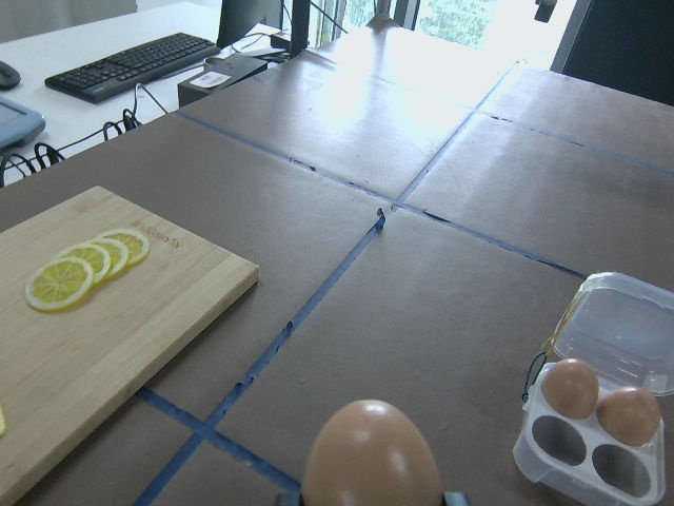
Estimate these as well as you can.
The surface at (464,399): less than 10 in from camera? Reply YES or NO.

NO

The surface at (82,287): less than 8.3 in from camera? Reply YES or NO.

NO

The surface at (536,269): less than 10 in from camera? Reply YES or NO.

NO

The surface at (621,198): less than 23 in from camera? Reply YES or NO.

NO

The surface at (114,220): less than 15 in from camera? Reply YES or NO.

NO

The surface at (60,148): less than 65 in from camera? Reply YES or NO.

YES

